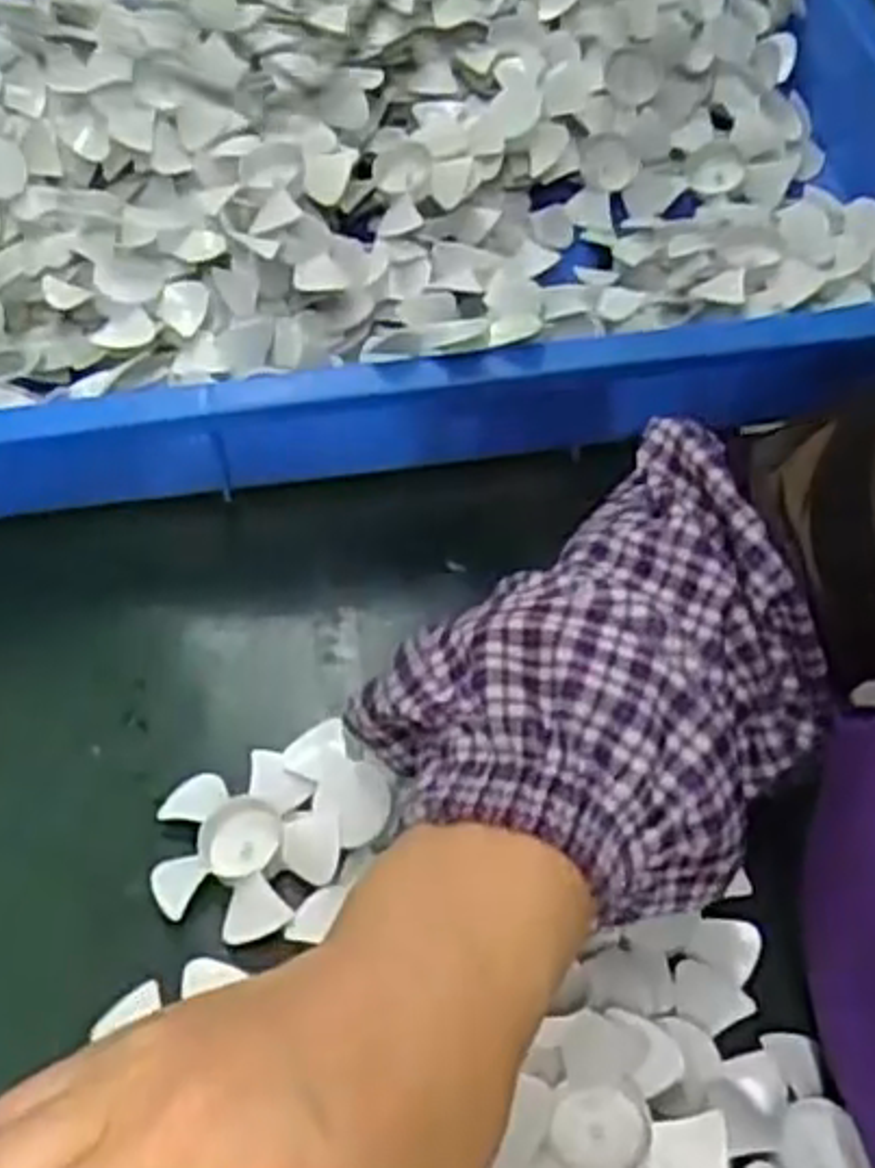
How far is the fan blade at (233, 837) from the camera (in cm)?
46.6
